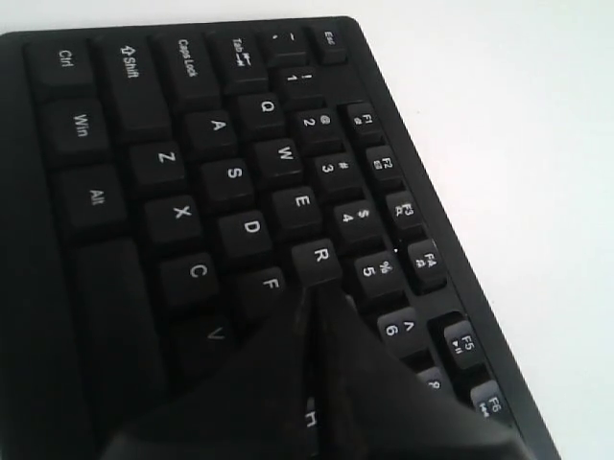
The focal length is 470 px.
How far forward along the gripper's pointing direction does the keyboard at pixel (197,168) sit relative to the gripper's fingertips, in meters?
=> 0.045
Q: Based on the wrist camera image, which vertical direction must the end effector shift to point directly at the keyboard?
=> up
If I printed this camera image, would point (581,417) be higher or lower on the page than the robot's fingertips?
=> lower
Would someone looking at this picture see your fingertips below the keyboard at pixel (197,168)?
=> yes
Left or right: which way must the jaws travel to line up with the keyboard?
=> left
